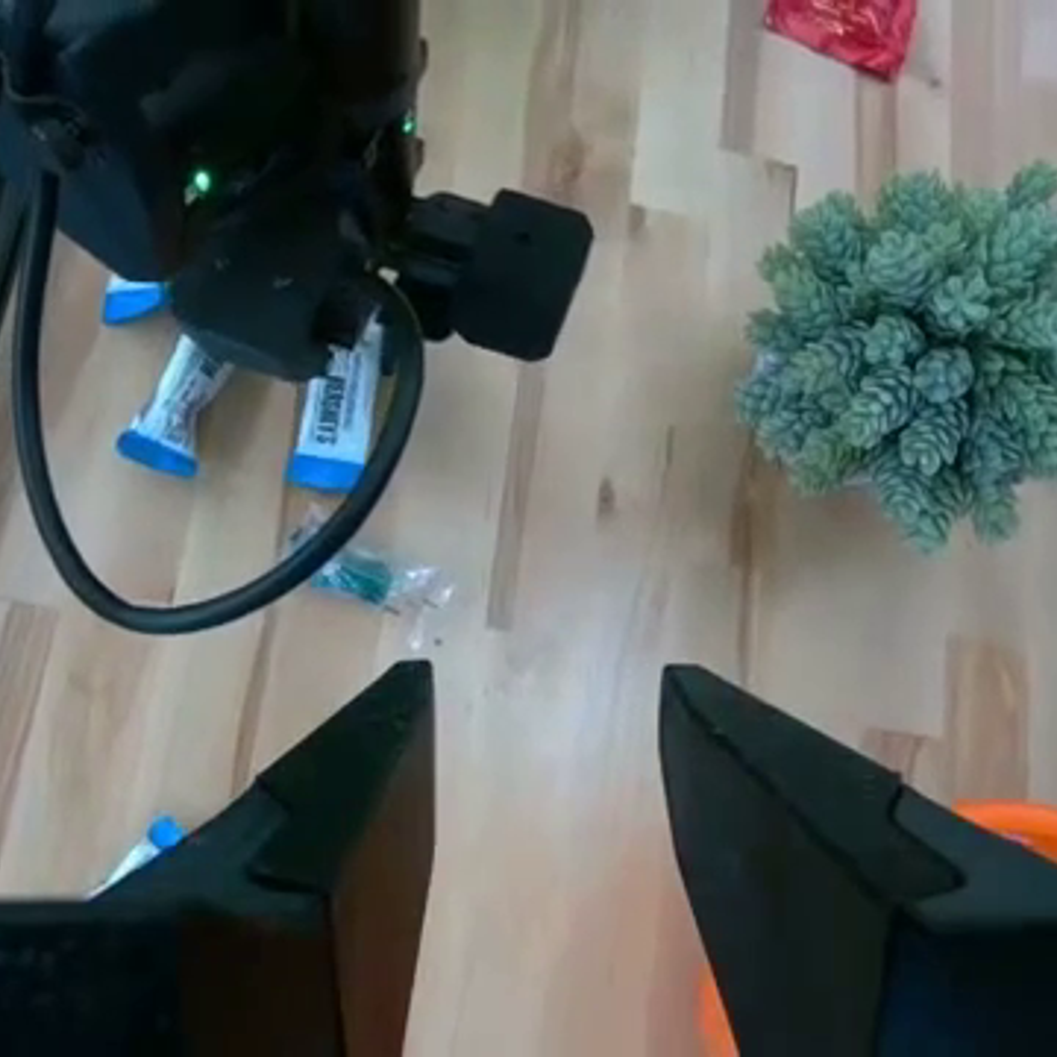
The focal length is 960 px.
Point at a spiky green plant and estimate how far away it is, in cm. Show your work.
Location: (938, 342)
Edge pixels: (913, 174), (946, 542)
Apparent size = sqrt((946 - 913)**2 + (542 - 174)**2) = 369 px
True size ~ 14.0 cm
Distance = focal length * true size / apparent size = 960 * 14.0 / 369 = 36.4 cm
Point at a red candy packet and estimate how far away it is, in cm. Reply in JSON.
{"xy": [864, 42], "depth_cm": 51.4}
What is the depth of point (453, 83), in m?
0.474
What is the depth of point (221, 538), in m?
0.405
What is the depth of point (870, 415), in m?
0.339
